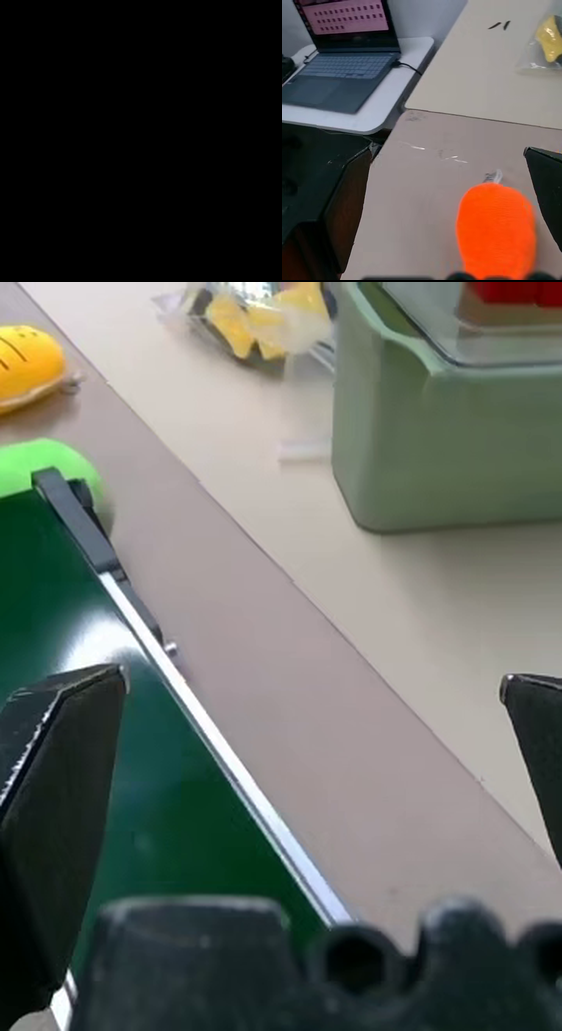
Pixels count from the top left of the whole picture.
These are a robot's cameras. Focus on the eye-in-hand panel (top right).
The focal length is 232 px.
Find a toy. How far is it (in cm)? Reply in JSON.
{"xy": [495, 238], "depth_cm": 18.7}
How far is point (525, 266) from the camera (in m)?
0.175
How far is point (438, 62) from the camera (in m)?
0.443
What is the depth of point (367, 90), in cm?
62.9
